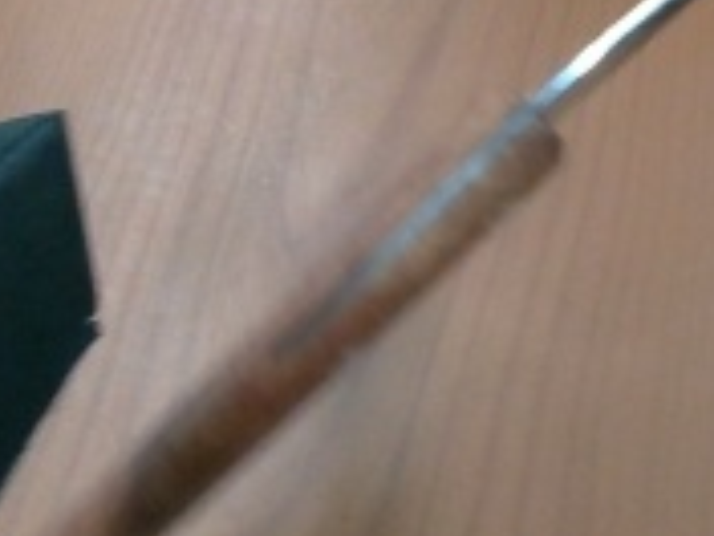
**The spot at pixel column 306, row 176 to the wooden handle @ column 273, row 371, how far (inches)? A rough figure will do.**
Measured point to point, the spot at pixel column 306, row 176 and the wooden handle @ column 273, row 371 are 2 inches apart.

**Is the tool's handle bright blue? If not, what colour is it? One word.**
Brown

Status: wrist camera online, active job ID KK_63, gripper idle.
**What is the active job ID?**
The active job ID is KK_63.

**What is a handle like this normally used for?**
Gripping the tool

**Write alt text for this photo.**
A blurry close-up of a tool with a brown handle and a metal shaft over a wood-grain surface.

